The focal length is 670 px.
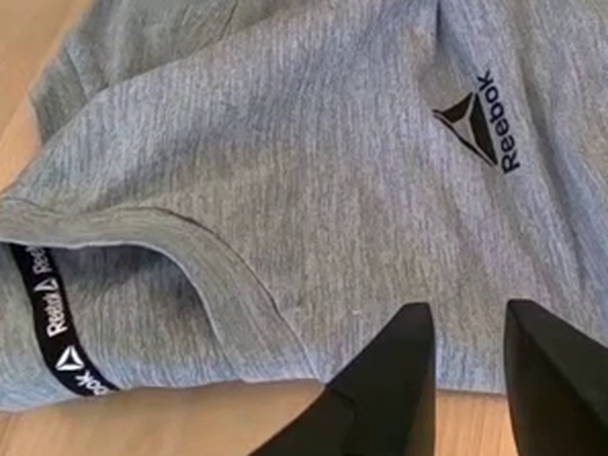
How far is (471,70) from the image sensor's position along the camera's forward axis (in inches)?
9.27

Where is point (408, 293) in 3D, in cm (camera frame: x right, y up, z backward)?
(3.3, -2.1, -20.7)

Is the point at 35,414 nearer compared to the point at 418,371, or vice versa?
the point at 418,371

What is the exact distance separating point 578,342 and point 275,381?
0.134 metres

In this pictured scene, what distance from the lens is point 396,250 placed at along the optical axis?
214 millimetres

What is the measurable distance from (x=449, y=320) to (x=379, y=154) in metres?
0.063

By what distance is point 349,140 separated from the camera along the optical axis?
23.3 centimetres

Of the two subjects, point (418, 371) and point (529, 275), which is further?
point (529, 275)

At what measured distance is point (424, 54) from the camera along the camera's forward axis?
0.239m

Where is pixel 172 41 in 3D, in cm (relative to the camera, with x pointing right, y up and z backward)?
(-4.6, 6.7, -25.1)

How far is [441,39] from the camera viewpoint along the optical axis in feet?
0.797

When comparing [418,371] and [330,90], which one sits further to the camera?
[330,90]

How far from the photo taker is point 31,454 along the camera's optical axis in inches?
7.93

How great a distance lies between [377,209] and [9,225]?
10.9 centimetres

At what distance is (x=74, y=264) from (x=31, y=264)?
0.011 meters

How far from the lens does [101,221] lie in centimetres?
20.1

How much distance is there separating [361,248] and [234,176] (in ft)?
0.154

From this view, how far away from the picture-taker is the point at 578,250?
8.56 inches

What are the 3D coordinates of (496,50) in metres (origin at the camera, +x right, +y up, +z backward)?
(0.070, 0.065, -0.236)

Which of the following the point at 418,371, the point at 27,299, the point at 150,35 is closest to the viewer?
the point at 418,371

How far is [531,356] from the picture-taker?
0.087 m

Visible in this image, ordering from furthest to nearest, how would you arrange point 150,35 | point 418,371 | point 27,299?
point 150,35 → point 27,299 → point 418,371
